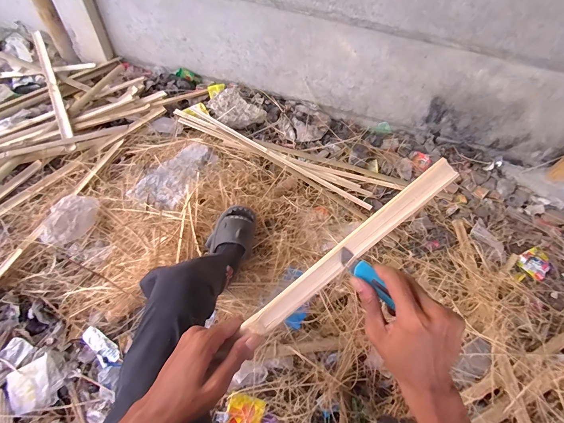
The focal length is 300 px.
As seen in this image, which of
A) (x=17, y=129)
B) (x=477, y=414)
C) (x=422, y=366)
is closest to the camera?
(x=422, y=366)

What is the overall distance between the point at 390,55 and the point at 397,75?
3.48 inches

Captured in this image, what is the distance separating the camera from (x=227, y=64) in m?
1.401

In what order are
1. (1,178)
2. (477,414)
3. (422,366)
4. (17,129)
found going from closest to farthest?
(422,366)
(477,414)
(1,178)
(17,129)

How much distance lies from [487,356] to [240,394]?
71.8cm

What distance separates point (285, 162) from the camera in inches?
49.57

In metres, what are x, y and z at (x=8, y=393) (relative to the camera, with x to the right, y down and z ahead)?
(-0.713, 0.476, 0.792)

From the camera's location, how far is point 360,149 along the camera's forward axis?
4.347ft

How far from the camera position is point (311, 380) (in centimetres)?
85.3

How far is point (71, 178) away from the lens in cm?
112.7

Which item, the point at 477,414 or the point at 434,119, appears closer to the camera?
the point at 477,414

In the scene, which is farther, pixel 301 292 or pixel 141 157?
pixel 141 157

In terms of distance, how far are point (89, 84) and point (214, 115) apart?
1.934ft

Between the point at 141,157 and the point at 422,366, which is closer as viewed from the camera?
the point at 422,366

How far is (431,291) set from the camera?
100.7 cm

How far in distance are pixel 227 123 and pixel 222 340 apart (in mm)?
1138

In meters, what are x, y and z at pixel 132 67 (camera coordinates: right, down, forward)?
(-0.714, -0.690, 1.452)

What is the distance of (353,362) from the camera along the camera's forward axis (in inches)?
34.29

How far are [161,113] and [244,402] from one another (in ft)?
3.791

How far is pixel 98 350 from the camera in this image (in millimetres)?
857

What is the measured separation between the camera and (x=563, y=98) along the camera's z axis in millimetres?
1116

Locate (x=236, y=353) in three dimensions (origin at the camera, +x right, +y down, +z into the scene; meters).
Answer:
(-0.051, 0.160, 0.340)

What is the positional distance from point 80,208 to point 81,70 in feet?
2.630
